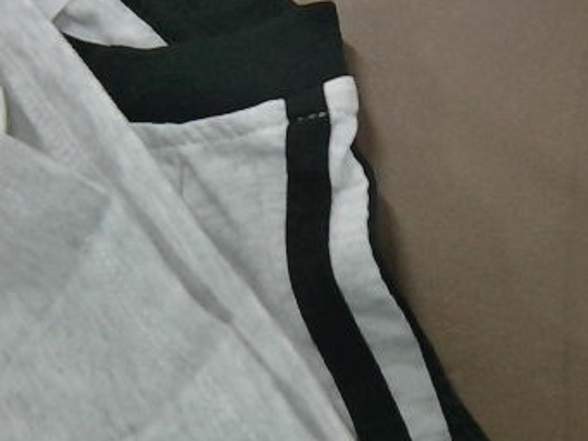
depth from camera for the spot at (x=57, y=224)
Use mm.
The spot at (x=57, y=224) sits about 202 mm away.
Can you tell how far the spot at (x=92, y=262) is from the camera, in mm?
Depth: 201 mm.
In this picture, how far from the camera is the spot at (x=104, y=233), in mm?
About 200 mm from the camera.
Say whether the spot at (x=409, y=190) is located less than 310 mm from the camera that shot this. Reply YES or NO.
YES
